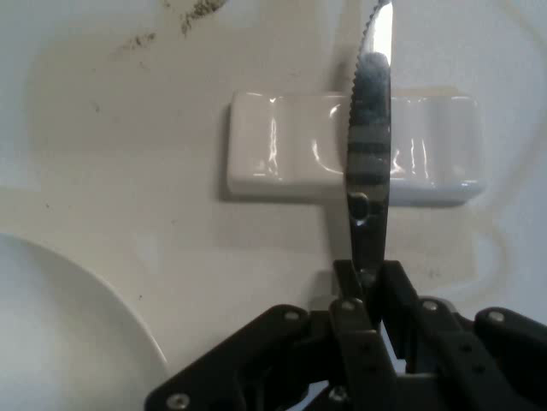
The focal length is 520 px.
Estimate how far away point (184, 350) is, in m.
0.195
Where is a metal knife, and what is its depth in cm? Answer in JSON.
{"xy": [369, 137], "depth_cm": 19.2}
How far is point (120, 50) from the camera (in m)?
0.214
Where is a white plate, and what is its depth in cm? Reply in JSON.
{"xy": [77, 351], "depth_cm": 18.8}
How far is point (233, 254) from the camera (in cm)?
20.2
